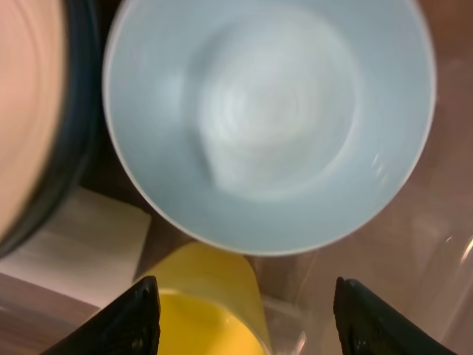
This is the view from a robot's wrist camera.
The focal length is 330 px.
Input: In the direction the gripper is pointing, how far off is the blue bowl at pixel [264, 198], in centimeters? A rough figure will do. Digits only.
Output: 7
